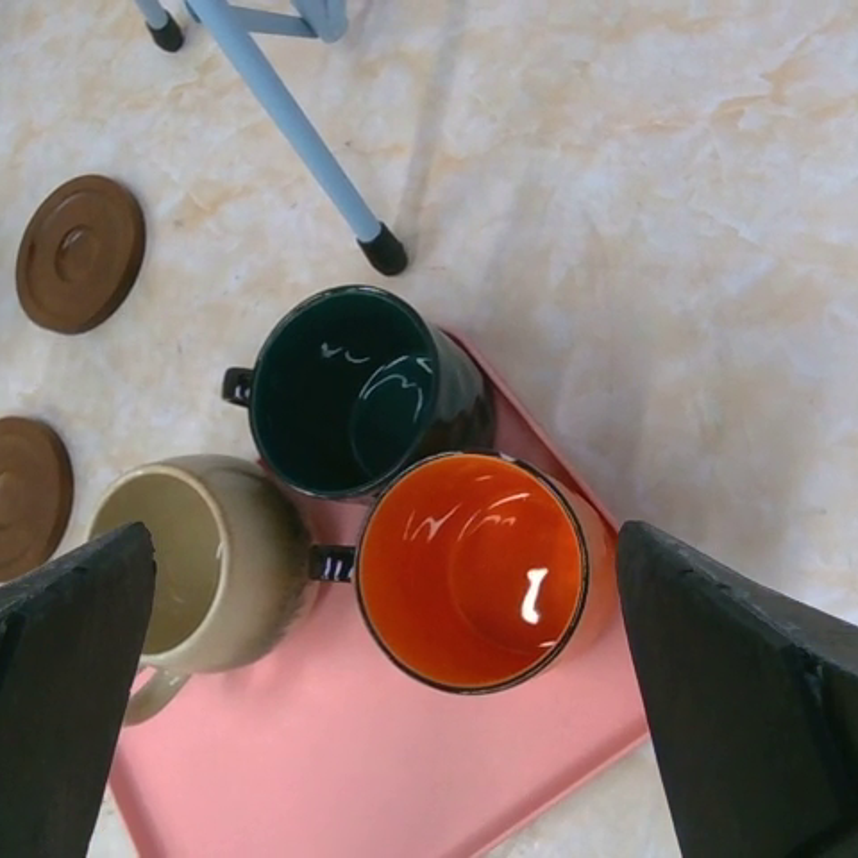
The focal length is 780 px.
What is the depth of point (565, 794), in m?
0.324
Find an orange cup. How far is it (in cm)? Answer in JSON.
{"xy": [479, 562], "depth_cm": 35.4}
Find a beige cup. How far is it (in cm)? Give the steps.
Pixel: (254, 588)
Edges: (184, 456), (224, 669)
Size in the image = √((224 - 184)² + (669 - 456)²) = 217 px
Physical size ≈ 9.5 cm
Depth = focal length × physical size / size in the image = 780 × 9.5 / 217 = 34.1 cm
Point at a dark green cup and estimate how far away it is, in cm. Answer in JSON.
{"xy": [363, 397], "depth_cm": 39.3}
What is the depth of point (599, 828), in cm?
32.6
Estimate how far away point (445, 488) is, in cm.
31.2
